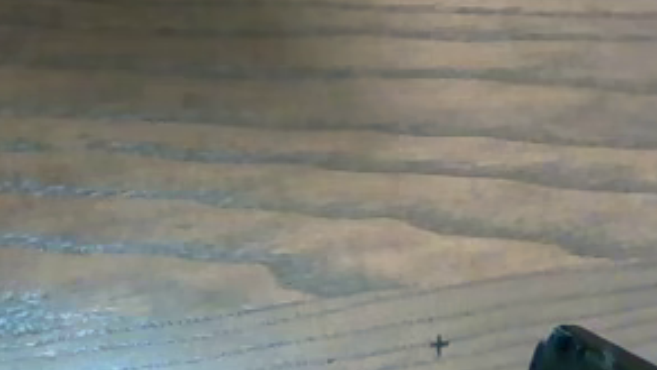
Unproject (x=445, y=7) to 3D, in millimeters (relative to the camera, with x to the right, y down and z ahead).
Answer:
(35, -54, 228)

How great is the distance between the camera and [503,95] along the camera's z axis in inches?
9.26

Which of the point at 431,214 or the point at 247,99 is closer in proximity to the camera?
the point at 247,99

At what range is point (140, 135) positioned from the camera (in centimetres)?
19.2

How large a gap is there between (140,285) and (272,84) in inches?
2.63

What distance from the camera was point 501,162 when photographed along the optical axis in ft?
0.769

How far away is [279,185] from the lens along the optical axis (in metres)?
0.207

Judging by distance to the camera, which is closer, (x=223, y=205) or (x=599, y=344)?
(x=599, y=344)

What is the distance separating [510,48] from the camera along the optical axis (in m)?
0.237

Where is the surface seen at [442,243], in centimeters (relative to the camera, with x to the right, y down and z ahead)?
(3.2, 1.6, 22.7)

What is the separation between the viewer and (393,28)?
22.2 centimetres

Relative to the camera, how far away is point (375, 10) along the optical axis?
21.9 centimetres

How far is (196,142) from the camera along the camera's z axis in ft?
0.649

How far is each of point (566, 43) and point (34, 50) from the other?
164 millimetres

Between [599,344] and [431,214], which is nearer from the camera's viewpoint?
[599,344]

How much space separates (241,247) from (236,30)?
0.061 m

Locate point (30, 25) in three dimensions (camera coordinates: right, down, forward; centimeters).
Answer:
(-7.9, -4.2, 18.0)

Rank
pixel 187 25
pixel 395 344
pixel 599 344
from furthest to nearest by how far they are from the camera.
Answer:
pixel 395 344
pixel 187 25
pixel 599 344

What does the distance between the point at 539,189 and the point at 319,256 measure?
0.074 m

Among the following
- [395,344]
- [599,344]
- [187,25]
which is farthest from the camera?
[395,344]

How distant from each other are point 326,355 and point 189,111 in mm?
78

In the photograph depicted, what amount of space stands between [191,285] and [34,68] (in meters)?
0.072

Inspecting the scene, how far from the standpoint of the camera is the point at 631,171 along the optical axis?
253mm
